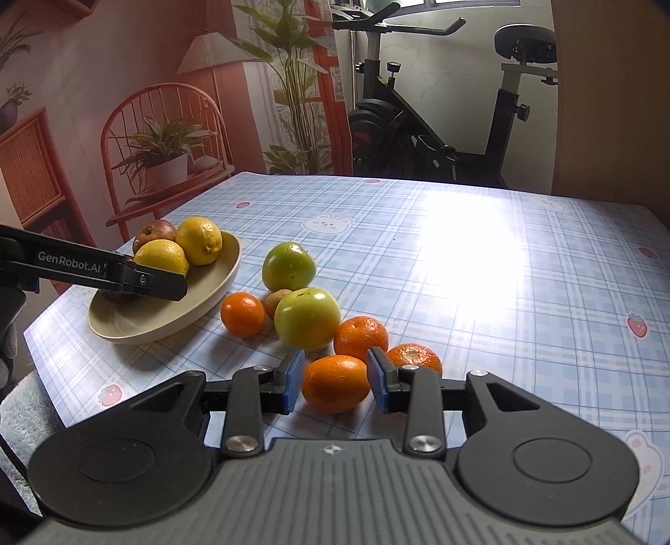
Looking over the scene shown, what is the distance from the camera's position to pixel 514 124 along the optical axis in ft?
3.142

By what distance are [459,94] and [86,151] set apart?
137.5 centimetres

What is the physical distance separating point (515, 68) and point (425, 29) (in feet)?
1.723

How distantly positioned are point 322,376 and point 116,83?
38.35 inches

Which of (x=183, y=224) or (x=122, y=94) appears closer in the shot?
(x=183, y=224)

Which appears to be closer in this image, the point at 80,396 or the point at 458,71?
the point at 80,396

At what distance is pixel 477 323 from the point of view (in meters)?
0.221

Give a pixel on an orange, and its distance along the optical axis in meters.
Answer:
(335, 384), 0.144 meters

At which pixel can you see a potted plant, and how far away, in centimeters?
[163,159], 81.2 centimeters

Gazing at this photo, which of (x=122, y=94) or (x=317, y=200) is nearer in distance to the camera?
(x=317, y=200)

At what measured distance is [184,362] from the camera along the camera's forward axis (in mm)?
233

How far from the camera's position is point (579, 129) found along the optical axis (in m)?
0.376

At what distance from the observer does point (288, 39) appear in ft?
2.817

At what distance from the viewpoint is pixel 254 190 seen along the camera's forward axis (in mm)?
564

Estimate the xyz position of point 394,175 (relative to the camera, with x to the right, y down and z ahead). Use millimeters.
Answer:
(254, -407, 1208)

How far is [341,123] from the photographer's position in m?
1.127

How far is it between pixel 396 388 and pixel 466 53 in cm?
135.3

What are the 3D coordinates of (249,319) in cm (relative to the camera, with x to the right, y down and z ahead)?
(-6.3, 3.3, 23.5)

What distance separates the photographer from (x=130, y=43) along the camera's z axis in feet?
1.871
